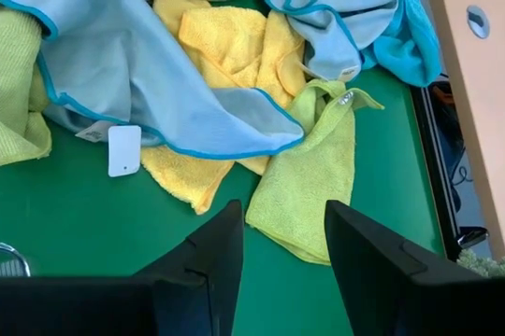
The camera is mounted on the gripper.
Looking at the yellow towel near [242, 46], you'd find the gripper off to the right in this shot.
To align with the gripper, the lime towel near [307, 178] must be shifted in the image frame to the left.
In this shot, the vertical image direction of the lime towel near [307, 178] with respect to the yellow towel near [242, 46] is down.
